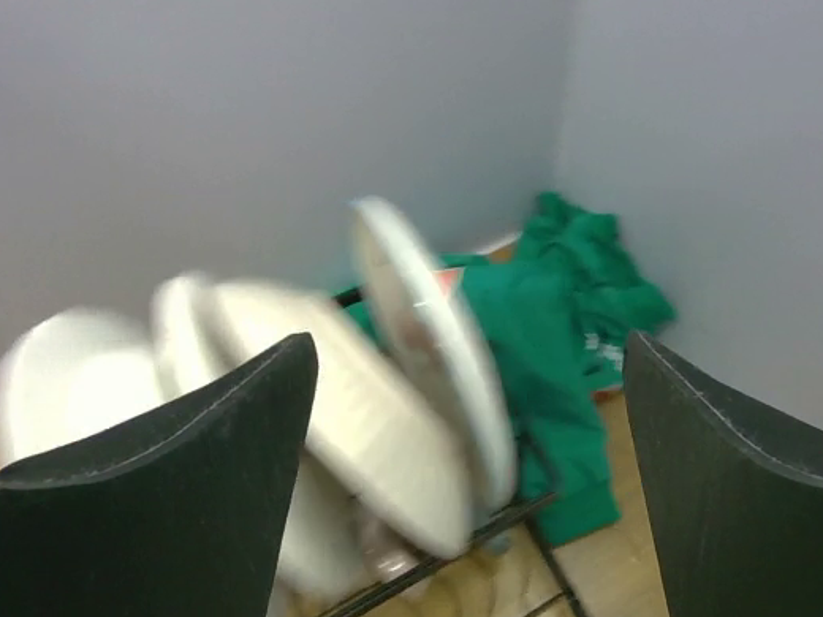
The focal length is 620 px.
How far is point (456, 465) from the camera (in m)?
0.32
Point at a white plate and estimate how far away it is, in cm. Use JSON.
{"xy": [374, 431], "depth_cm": 27.7}
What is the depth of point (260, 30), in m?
0.46
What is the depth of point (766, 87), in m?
0.44
